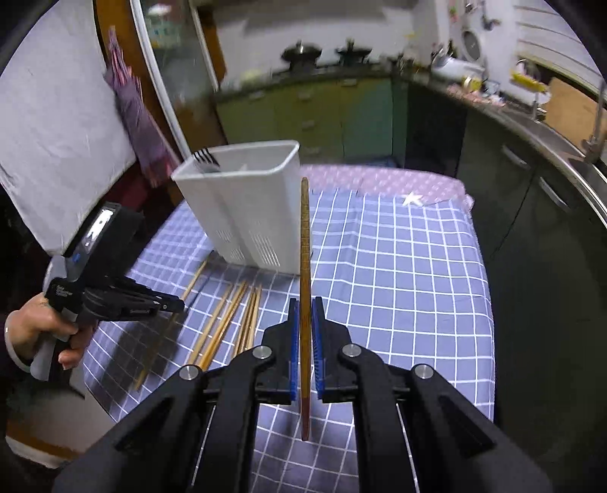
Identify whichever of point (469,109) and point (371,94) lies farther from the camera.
Point (371,94)
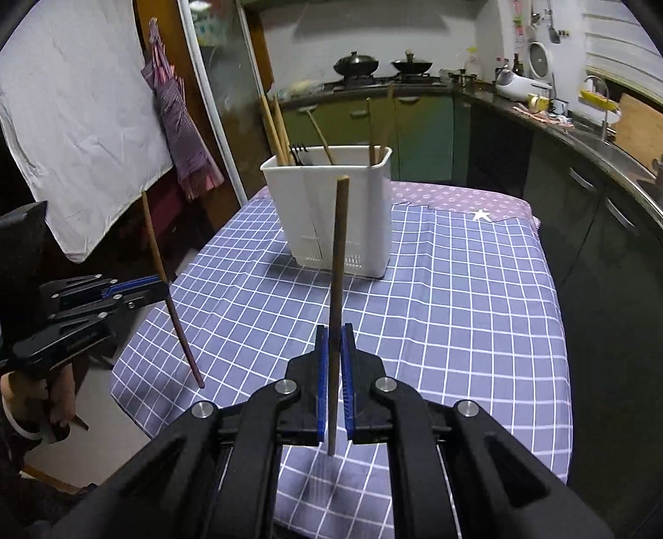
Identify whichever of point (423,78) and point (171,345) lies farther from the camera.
Point (423,78)
